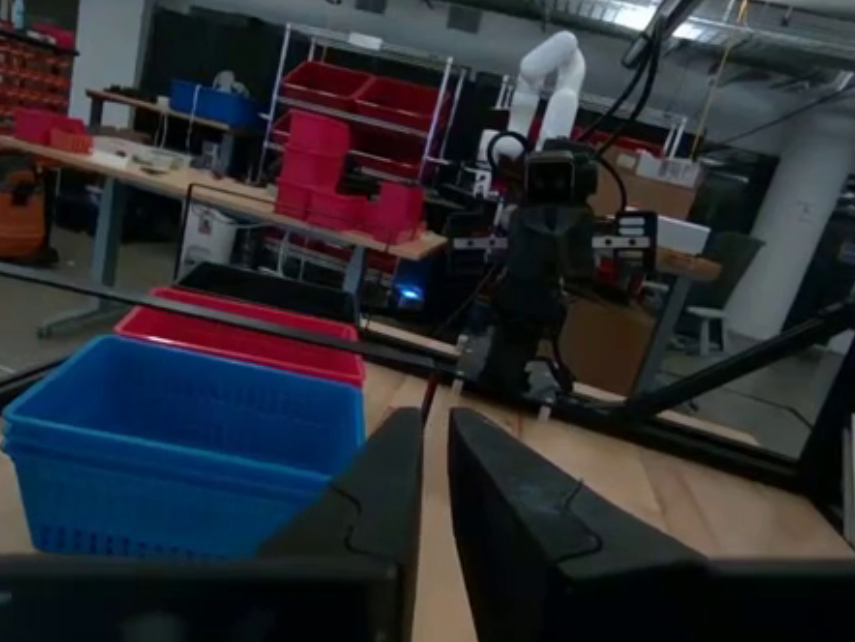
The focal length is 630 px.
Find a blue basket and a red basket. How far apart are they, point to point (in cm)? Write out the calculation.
Blue basket: pixel (225, 107), depth ≈ 382.5 cm
Red basket: pixel (320, 84), depth ≈ 397.6 cm
Gap in the image plane ≈ 59.9 cm
Depth gap = 397.6 − 382.5 = 15.1 cm
Straight-line distance = √(gap in the image plane² + depth gap²) = √(59.9² + 15.1²) = 61.8 cm
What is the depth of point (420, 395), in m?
0.718
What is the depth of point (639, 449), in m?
0.723
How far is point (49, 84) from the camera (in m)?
4.126
